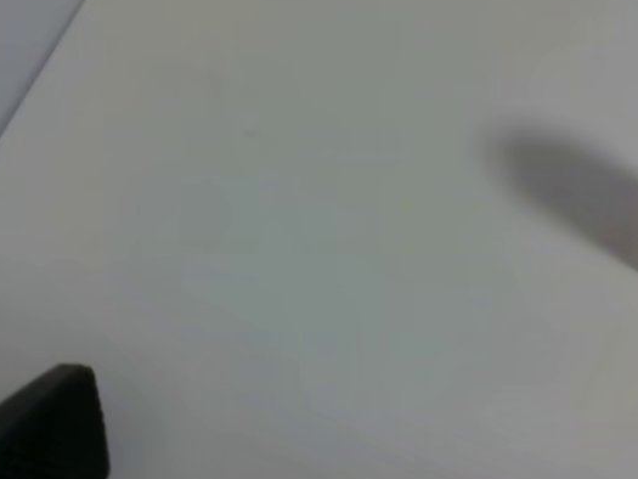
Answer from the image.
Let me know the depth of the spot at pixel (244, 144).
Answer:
45.9 cm
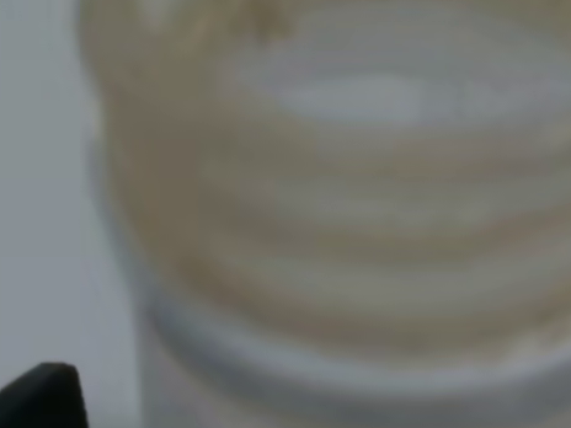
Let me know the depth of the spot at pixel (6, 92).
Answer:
24.5 cm
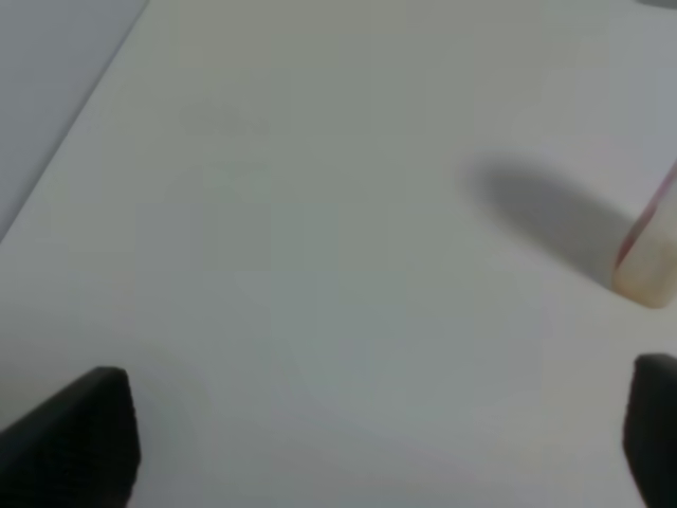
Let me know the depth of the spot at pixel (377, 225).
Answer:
43.6 cm
